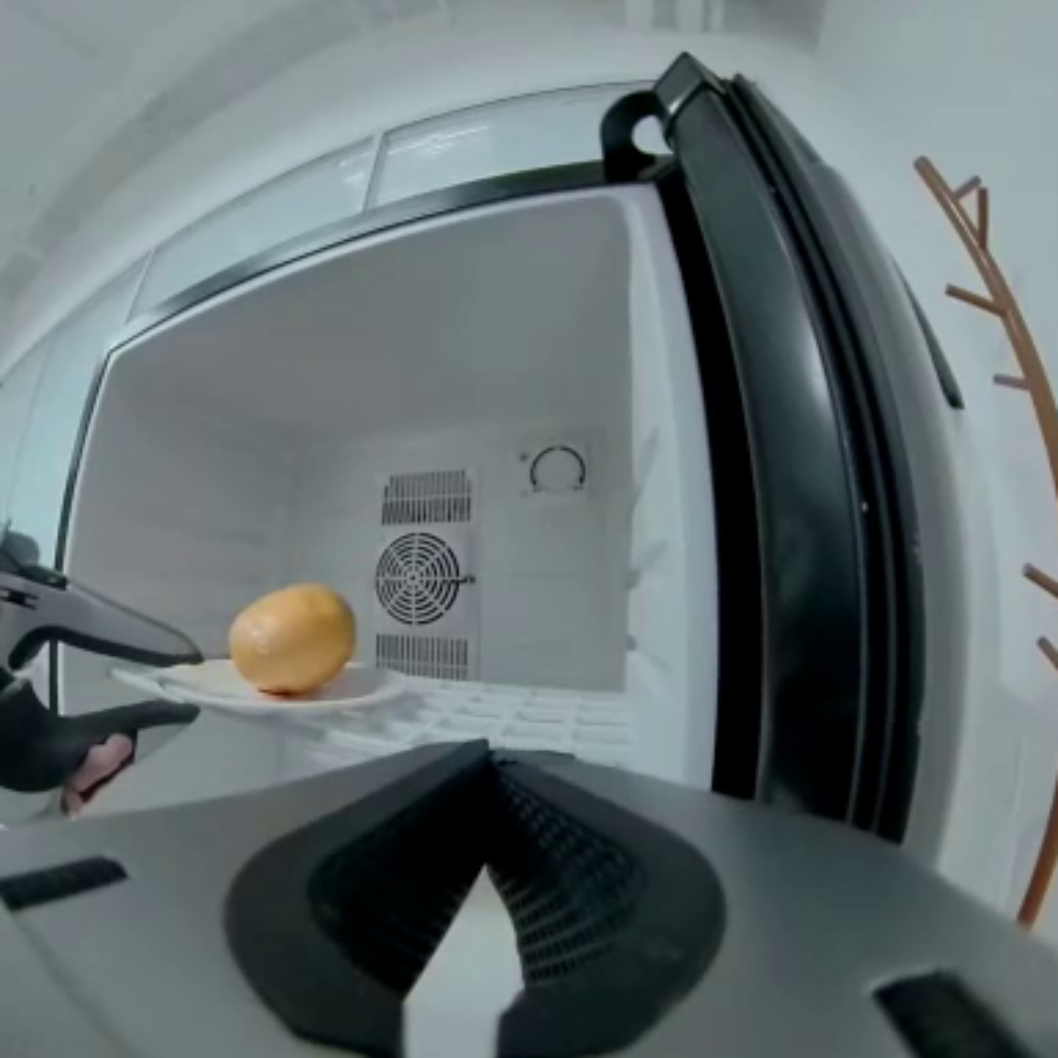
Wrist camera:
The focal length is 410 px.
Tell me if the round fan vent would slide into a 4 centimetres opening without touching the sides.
no
